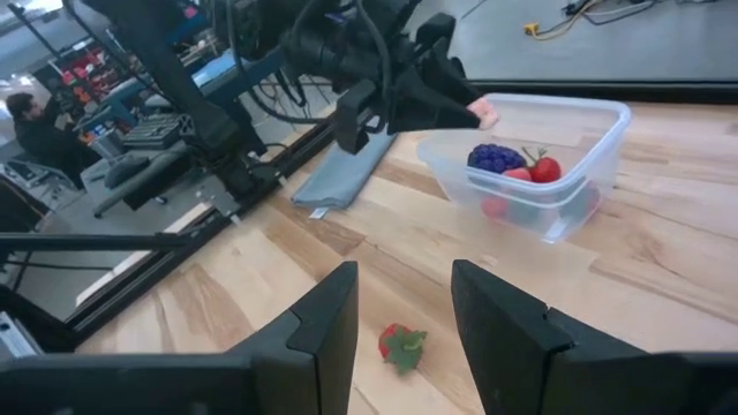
**Please report the distance between the lens and the spot at (152, 277). [metres] Reply in plain English.**
From where the picture was taken, the spot at (152, 277) is about 0.615 meters away.

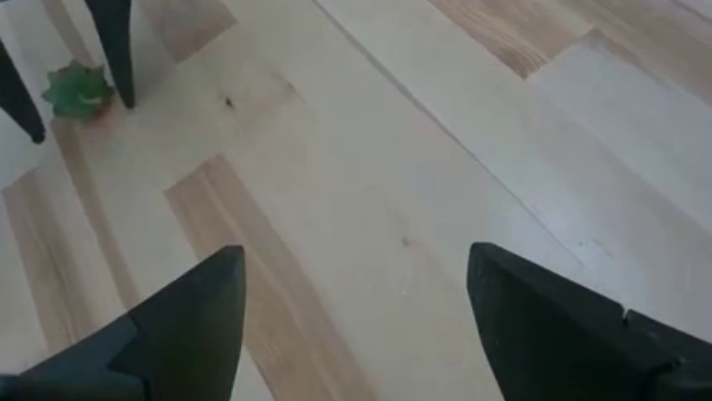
**Please report the distance between the lens and the spot at (43, 235). [metres] Reply in plain English.**
From where the picture was taken, the spot at (43, 235) is about 0.284 meters away.

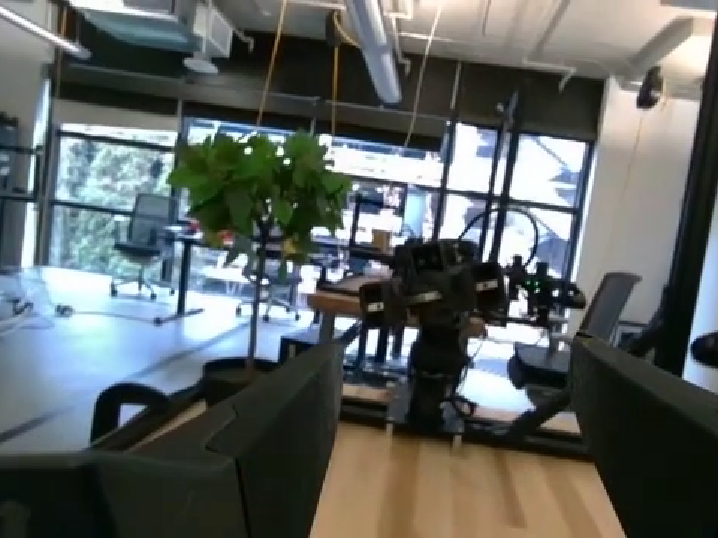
**Please report the distance between the lens and the spot at (274, 121). [metres] Reply in plain English.**
From where the picture was taken, the spot at (274, 121) is about 4.460 meters away.

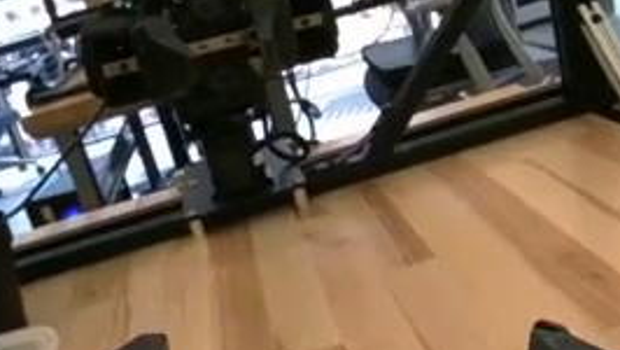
**Please report the distance between the lens and the spot at (206, 54). [metres] Reply in plain English.**
From where the picture was taken, the spot at (206, 54) is about 0.589 meters away.

